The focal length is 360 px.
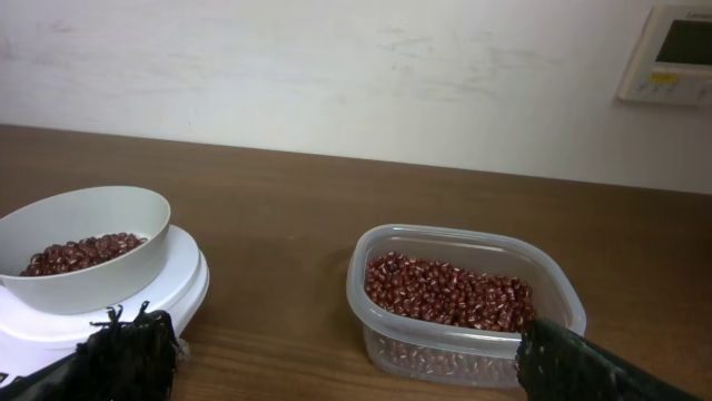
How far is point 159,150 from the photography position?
60.8 centimetres

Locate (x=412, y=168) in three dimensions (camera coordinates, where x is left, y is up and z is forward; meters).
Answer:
(-0.099, 0.052, 0.606)

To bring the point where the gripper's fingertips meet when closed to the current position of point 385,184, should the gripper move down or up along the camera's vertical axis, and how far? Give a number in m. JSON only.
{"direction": "up", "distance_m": 0.058}

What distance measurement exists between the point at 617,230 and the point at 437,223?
0.25m

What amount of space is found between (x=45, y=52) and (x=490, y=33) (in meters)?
0.72

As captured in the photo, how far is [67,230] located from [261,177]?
0.886ft

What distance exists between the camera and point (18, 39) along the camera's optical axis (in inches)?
23.35

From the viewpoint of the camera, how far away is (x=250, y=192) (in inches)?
19.80

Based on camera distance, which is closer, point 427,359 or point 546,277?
point 427,359

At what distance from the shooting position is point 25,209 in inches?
11.02

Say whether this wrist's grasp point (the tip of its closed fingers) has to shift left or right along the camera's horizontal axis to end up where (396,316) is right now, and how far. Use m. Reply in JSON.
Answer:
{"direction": "right", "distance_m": 0.028}

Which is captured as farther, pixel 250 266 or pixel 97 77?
pixel 97 77

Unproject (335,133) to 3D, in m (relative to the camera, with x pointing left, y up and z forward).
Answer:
(0.030, 0.113, 0.614)

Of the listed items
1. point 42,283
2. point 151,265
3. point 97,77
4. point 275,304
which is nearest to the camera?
point 42,283

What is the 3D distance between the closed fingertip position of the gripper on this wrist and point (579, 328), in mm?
205

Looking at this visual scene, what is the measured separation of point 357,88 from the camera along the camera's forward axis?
57.4 centimetres

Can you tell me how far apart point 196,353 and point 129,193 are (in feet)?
0.50

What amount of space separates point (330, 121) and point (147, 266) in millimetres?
399

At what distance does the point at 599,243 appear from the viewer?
45.0 cm

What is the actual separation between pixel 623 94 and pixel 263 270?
0.57m

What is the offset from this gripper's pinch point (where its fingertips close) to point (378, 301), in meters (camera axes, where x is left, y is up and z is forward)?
(-0.020, -0.041, 0.176)

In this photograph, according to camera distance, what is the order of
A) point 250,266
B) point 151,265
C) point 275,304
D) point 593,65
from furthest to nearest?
point 593,65, point 250,266, point 275,304, point 151,265

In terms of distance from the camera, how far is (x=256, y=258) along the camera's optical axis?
381 mm

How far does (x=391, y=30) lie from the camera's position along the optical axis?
1.737 ft

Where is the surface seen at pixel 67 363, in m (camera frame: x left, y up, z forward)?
(0.052, -0.030, 0.065)

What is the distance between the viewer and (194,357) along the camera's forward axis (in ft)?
0.90

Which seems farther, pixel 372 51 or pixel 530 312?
pixel 372 51
